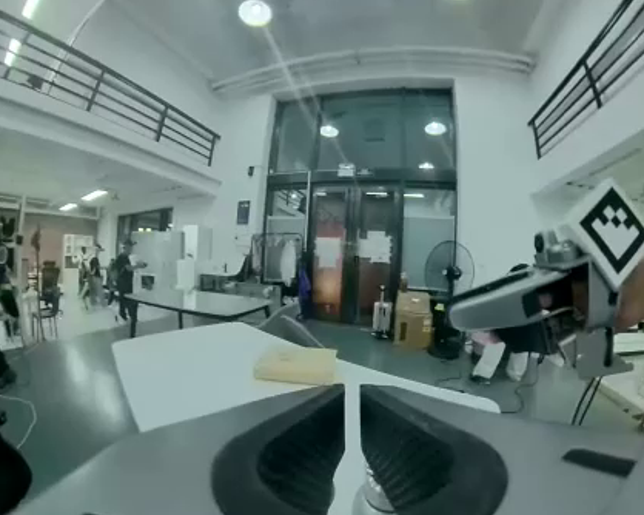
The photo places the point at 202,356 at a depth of 0.70 meters.
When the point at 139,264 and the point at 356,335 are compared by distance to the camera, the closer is the point at 356,335.
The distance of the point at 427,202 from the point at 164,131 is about 4.50 meters.
